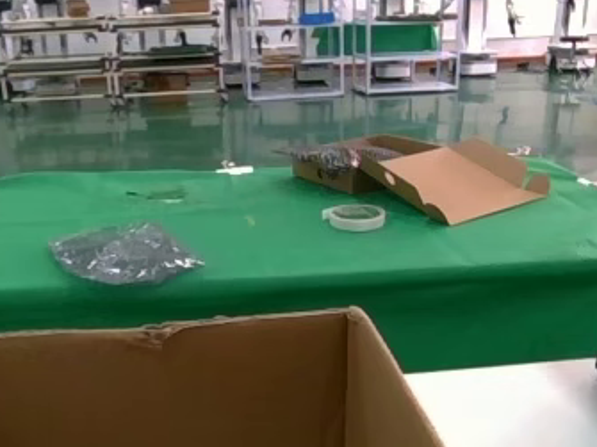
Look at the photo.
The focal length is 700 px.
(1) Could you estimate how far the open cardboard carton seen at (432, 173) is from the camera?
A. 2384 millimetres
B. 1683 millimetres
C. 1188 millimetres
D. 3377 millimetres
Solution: C.
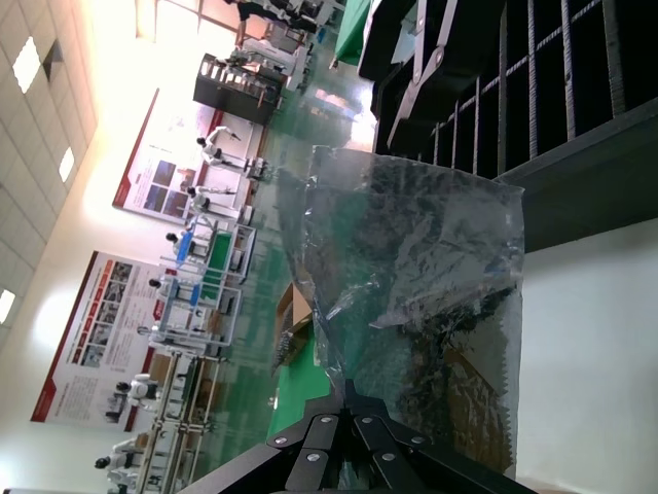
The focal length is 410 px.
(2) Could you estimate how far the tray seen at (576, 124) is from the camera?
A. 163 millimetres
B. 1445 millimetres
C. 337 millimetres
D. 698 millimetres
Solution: C.
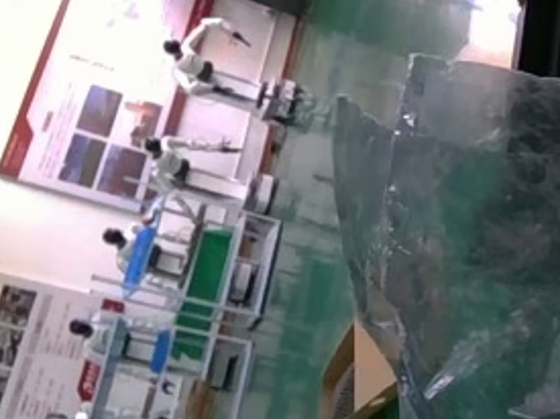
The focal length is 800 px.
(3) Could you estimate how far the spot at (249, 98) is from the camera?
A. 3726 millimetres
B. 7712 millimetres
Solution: B.
